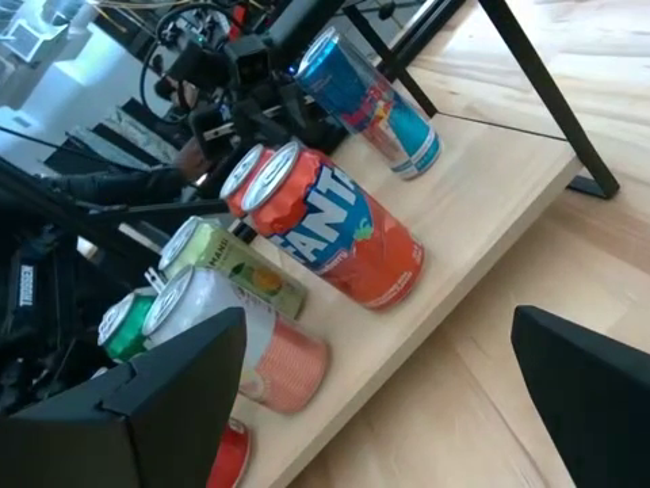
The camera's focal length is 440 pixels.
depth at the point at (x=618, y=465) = 7.0 centimetres.
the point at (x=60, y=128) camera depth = 450.8 centimetres.
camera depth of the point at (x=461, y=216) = 31.0 centimetres.
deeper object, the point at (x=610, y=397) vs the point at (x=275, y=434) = The point at (x=275, y=434).
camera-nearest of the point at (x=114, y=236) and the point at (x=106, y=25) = The point at (x=114, y=236).
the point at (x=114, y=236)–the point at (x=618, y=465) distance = 78.7 centimetres.
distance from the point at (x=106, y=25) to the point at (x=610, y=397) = 536.7 centimetres.
